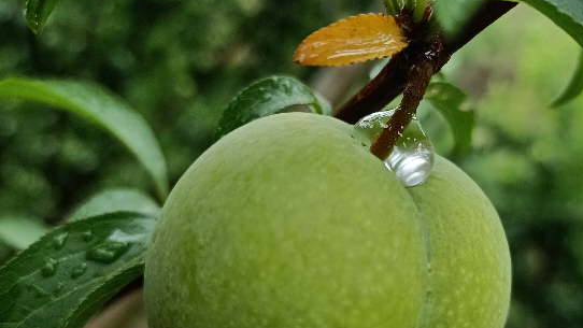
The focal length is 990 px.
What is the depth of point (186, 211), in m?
0.107
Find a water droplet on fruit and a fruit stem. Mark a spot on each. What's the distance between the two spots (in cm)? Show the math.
Water droplet on fruit: at (404, 148), depth ≈ 11.5 cm
Fruit stem: at (404, 107), depth ≈ 11.0 cm
Difference across the image ≈ 0.4 cm
Depth difference = 11.5 − 11.0 = 0.5 cm
Straight-line distance = √(difference across the image² + depth difference²) = √(0.4² + 0.5²) = 0.6 cm
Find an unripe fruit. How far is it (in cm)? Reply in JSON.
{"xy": [320, 285], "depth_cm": 10.2}
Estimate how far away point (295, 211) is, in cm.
10.2
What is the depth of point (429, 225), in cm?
11.3
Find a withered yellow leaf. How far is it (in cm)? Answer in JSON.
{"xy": [352, 41], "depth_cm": 11.3}
